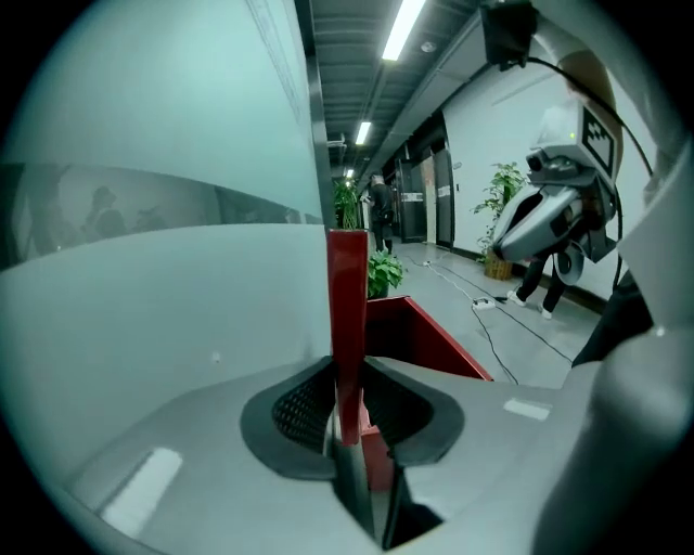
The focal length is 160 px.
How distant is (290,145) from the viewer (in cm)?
41.0

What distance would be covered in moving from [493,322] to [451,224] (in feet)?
10.30

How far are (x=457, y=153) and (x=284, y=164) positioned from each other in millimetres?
4369

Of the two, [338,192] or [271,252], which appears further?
[338,192]

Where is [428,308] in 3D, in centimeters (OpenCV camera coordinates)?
(76.1, 29.7, 139.5)

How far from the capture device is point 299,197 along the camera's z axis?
51.5 centimetres

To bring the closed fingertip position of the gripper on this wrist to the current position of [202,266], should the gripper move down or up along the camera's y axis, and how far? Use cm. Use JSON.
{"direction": "up", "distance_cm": 6.2}

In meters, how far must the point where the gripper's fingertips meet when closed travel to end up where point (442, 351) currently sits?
0.26

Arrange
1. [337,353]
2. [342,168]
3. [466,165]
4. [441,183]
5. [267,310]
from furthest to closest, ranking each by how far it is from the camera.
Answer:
[342,168], [441,183], [466,165], [267,310], [337,353]

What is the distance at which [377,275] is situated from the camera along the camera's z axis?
3.669 ft

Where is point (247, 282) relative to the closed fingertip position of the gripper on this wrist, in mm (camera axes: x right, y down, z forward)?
(-123, -46, 62)

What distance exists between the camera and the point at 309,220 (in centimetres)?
68.6

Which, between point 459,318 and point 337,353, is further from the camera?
point 459,318

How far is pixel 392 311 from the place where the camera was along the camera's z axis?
0.43 metres

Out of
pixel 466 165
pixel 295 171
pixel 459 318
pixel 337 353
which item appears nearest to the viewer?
pixel 337 353

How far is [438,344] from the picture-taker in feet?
0.93

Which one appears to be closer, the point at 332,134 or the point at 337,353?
the point at 337,353

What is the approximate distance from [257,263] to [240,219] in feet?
0.20

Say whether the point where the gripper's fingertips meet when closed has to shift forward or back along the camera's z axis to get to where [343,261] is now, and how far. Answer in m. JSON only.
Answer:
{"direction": "back", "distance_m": 0.021}

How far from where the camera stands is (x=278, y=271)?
0.889 feet

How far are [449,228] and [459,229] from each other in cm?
43.3

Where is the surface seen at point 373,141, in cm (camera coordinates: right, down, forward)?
(90.6, -455.1, 450.4)

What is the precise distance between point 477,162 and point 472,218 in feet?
3.81

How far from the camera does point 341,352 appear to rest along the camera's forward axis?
9.9cm

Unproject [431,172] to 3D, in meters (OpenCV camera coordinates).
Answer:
(2.466, -3.033, 3.966)

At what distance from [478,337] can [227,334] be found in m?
1.35

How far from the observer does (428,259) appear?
2.98 metres
